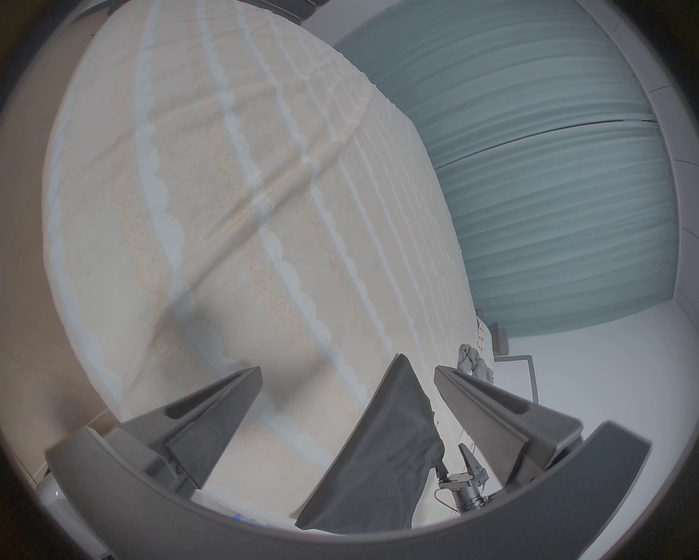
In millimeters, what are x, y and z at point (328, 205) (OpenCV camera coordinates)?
(-22, -81, 196)

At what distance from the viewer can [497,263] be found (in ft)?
4.21

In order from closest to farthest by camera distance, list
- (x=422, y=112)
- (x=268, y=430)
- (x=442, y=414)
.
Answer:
1. (x=268, y=430)
2. (x=442, y=414)
3. (x=422, y=112)

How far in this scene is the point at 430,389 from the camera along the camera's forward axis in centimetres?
34.1

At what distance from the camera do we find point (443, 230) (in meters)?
0.72

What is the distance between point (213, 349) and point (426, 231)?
0.52m

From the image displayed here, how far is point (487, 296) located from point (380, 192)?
1.67 metres

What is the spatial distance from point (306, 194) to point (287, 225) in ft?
0.14

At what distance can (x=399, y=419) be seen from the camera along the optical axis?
214 millimetres

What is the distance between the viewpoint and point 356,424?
17.0 centimetres

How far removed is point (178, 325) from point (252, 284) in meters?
0.05

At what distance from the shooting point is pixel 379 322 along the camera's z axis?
232 millimetres

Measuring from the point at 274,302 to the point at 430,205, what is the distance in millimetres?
658

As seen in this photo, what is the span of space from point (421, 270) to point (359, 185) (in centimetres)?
22.4

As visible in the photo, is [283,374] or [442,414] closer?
[283,374]

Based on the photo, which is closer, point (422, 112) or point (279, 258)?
point (279, 258)

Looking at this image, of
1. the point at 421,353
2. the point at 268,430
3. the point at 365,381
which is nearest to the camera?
the point at 268,430

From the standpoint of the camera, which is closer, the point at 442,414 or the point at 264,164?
the point at 264,164

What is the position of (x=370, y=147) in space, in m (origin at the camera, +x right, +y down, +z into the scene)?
(0.040, -0.253, 0.311)

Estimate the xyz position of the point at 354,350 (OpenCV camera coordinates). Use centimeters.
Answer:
(0.6, 7.3, 19.0)

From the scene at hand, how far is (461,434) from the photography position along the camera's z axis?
0.57 m

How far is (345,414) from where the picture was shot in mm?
162

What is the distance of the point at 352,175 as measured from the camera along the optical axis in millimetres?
242
